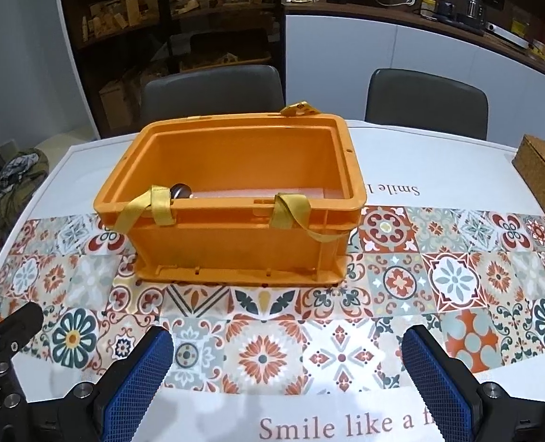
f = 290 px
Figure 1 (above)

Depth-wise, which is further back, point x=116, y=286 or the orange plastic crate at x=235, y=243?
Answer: Point x=116, y=286
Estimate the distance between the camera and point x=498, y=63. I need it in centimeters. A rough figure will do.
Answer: 83 cm
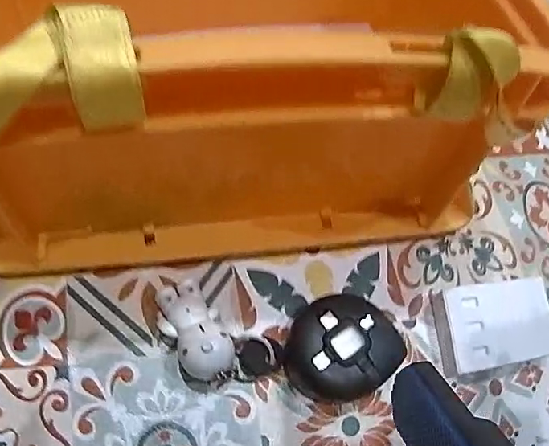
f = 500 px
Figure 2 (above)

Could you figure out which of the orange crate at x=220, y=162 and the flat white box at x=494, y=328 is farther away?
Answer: The flat white box
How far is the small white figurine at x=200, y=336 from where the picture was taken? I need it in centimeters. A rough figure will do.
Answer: 22 cm
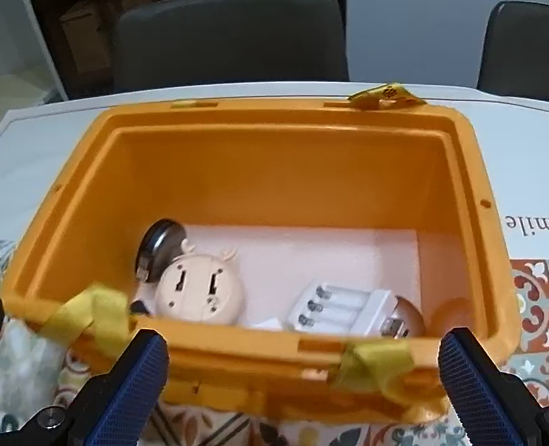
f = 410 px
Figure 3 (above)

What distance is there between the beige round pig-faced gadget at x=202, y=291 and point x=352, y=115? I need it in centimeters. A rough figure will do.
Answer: 17 cm
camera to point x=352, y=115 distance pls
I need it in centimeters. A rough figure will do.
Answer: 28 cm
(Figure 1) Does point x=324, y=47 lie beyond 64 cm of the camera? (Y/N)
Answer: Y
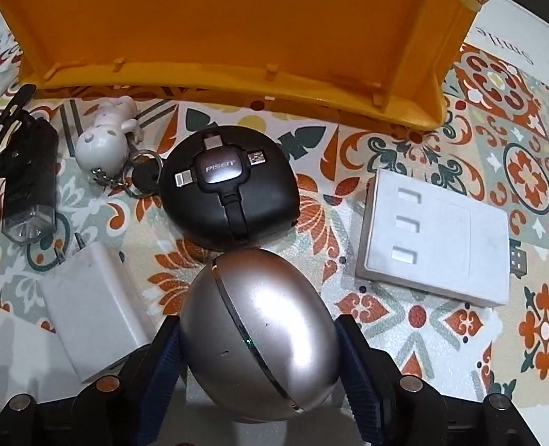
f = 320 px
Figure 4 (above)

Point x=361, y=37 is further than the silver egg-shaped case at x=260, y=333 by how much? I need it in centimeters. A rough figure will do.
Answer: 3 cm
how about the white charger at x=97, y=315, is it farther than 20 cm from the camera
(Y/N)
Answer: N
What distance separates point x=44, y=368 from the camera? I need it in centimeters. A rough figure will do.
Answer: 11 cm
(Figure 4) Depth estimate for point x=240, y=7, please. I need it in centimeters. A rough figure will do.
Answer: 12 cm
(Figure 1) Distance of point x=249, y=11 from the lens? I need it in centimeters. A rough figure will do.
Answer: 123 cm
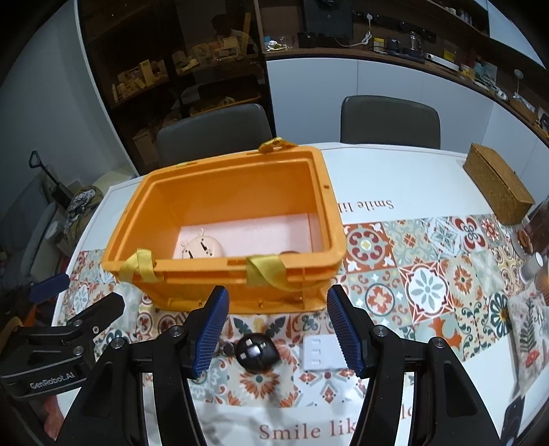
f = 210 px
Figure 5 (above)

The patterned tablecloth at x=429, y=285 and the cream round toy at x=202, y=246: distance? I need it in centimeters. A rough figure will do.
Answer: 38 cm
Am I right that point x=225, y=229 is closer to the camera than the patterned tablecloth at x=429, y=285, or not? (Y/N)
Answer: N
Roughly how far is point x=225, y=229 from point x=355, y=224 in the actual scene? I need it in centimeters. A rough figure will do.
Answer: 24 cm
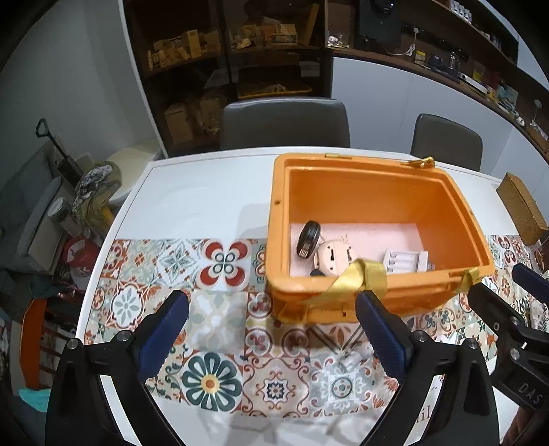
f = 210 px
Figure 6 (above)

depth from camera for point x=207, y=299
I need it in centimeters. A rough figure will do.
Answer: 31 cm
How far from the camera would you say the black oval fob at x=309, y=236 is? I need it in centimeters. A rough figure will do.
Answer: 30 cm
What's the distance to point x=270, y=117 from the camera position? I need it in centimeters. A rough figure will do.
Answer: 53 cm
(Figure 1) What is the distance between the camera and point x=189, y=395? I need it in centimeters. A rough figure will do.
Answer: 28 cm
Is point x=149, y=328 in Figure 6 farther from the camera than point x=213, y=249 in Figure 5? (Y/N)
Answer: N
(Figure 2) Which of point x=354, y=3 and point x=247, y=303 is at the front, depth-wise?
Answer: Point x=247, y=303
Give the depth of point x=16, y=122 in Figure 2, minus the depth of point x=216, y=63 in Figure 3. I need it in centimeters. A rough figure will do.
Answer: -46 cm
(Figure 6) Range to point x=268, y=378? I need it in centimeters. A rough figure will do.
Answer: 24 cm
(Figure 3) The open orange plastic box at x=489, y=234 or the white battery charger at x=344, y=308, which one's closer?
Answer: The open orange plastic box
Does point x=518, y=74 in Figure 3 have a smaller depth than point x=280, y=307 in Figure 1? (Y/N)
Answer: N
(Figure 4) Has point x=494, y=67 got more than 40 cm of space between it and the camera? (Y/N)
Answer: N
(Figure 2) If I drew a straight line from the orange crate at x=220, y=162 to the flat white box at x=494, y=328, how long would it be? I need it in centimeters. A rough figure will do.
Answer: 18 cm
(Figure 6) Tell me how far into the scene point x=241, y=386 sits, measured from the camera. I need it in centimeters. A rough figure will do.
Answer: 23 cm
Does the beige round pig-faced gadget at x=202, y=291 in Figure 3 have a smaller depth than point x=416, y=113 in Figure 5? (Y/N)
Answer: Y
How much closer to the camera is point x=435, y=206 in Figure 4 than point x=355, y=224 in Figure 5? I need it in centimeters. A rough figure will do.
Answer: 25 cm
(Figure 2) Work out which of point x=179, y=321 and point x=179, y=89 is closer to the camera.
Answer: Point x=179, y=89
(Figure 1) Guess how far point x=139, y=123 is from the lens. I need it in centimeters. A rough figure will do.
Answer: 122 cm
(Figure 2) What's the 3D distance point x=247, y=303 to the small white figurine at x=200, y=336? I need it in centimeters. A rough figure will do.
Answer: 5 cm
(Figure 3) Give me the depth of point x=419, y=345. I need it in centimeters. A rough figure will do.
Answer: 17 cm
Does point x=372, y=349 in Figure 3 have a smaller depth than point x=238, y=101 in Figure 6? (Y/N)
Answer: Y
